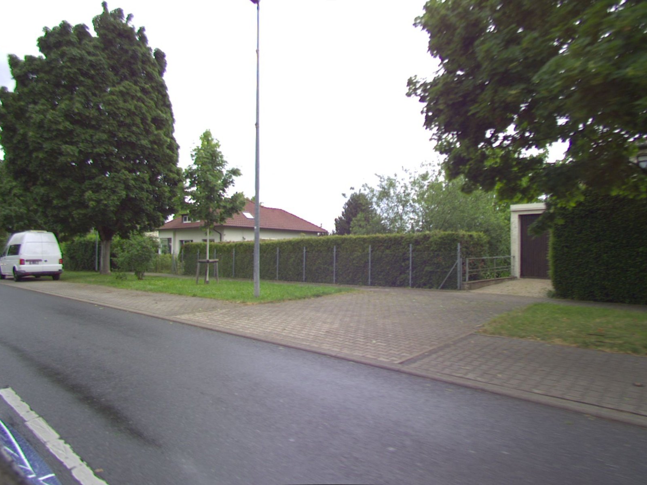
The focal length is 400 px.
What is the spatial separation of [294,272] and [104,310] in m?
9.43

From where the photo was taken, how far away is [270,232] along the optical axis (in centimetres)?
4028

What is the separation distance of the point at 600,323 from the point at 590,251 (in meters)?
4.13

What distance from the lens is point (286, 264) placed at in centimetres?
1916

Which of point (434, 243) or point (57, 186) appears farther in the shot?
point (57, 186)

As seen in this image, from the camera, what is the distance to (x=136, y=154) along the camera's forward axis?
24610 mm

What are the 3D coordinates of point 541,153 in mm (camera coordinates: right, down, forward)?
(4088, -1620, 7459)

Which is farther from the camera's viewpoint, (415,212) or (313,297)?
(415,212)

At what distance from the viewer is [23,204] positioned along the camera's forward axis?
26914mm

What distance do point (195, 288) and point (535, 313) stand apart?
1093 centimetres

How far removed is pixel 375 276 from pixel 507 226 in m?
6.40

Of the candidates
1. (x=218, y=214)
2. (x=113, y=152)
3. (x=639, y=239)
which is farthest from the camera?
(x=113, y=152)

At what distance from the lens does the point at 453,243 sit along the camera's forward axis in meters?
13.3

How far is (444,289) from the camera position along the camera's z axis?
13.2 m

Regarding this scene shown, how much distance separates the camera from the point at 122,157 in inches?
834

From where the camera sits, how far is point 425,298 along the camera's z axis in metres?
11.3

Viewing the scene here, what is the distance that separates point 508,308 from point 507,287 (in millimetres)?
4419

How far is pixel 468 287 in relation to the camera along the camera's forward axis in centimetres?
1278

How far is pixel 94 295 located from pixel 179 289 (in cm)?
256

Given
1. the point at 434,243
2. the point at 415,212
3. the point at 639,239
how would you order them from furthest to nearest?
the point at 415,212 > the point at 434,243 > the point at 639,239

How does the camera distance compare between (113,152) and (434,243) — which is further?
(113,152)

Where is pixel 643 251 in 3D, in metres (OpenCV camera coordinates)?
(7.53, 0.21, 9.31)

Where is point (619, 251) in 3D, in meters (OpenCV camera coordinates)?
(7.21, 0.21, 9.63)
